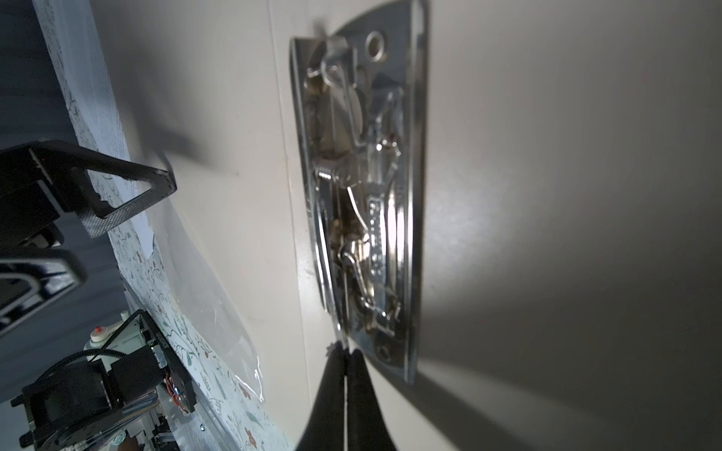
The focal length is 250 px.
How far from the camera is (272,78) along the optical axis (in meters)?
0.09

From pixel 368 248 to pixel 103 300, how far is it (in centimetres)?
80.1

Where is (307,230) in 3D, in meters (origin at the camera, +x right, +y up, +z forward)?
(-0.016, -0.004, 0.098)

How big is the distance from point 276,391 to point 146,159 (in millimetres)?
203

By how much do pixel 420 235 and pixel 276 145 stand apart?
61 millimetres

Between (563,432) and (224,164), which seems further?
(224,164)

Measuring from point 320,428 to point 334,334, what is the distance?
0.04 metres

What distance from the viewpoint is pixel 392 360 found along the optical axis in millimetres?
88

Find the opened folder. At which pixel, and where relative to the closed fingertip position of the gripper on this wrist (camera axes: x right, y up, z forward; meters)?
[546,176], offset (0.039, 0.058, -0.046)

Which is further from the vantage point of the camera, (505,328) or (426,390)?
(426,390)

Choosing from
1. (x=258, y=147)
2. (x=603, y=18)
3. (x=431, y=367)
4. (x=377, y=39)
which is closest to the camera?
(x=603, y=18)

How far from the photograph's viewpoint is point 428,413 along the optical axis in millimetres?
86

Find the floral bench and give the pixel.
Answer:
[156, 312]

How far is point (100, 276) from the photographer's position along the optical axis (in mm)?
579

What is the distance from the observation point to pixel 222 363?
0.757 ft

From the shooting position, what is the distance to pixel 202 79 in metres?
0.12

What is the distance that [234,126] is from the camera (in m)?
0.11

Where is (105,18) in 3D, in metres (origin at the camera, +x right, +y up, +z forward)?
(-0.181, 0.141, 0.188)

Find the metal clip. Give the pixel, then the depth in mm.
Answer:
(367,203), 75 mm

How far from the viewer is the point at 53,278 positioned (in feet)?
0.33
